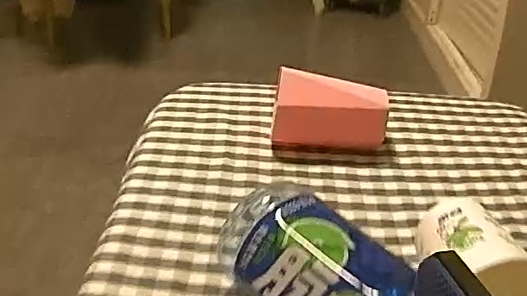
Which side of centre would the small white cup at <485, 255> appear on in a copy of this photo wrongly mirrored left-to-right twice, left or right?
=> Right
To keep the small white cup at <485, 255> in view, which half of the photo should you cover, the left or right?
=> Left
